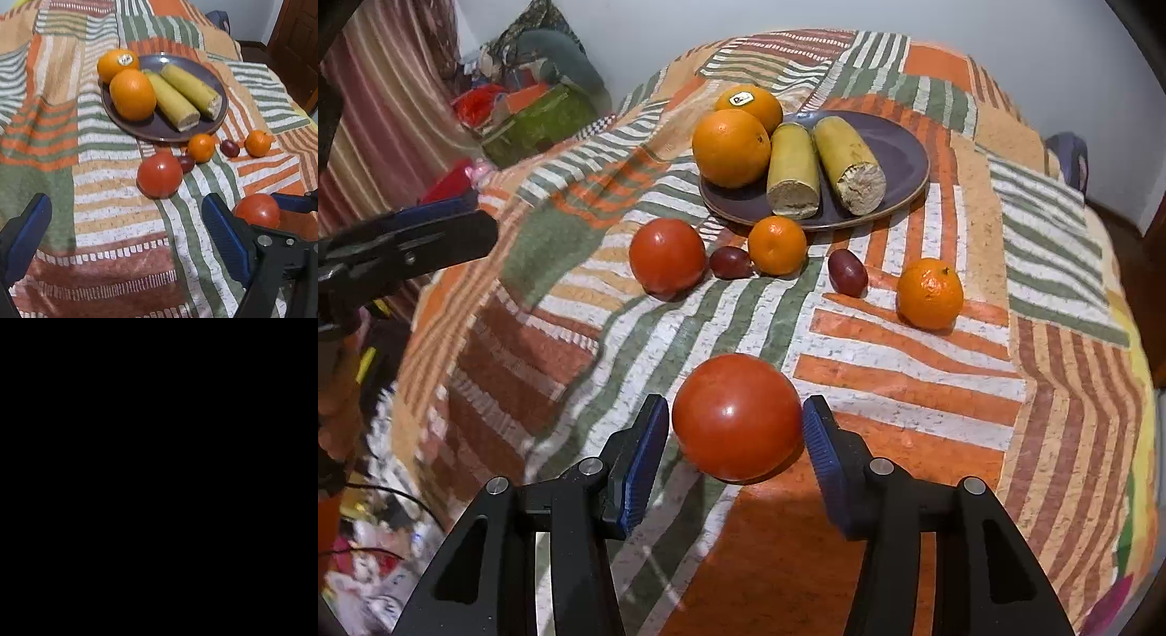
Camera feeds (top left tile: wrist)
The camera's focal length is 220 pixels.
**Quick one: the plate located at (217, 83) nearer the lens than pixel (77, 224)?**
No.

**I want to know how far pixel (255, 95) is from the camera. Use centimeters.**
About 36.0 centimeters.

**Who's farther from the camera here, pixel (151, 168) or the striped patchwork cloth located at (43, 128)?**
It's the striped patchwork cloth located at (43, 128).

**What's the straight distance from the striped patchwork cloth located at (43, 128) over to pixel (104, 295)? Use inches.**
Straight line: 8.7 inches.

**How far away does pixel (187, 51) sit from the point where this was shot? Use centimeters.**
That's 44.6 centimeters.

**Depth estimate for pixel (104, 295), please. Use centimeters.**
Approximately 15.7 centimeters.

